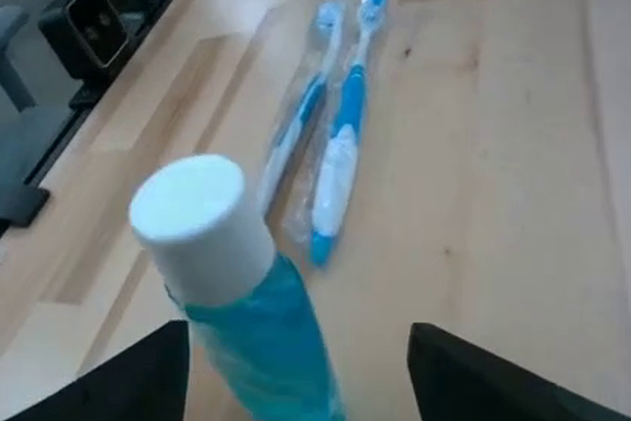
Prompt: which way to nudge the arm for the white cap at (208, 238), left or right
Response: left

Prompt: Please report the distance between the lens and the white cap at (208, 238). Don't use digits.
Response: three inches

